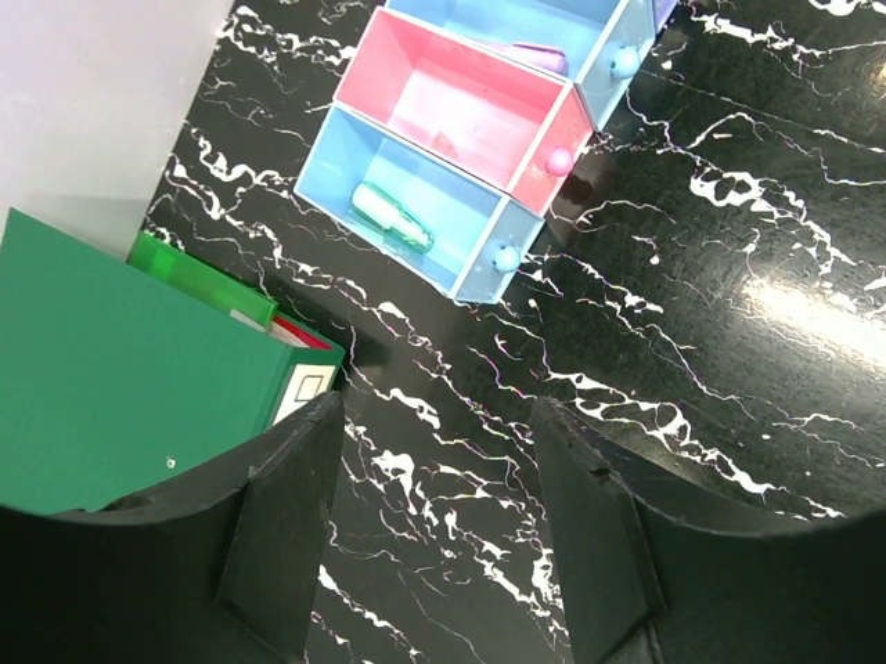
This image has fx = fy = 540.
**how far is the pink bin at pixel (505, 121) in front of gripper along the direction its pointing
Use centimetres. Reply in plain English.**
About 31.1 cm, forward only.

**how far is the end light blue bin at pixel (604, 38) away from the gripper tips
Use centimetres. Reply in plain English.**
27.3 cm in a straight line.

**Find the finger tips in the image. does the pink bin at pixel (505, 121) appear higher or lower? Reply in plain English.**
In the image, the pink bin at pixel (505, 121) appears higher than the finger tips.

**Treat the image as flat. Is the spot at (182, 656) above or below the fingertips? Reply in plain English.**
In the image, the spot at (182, 656) is below the fingertips.

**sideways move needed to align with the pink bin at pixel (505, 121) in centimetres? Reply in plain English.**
4.6 cm right, roughly.

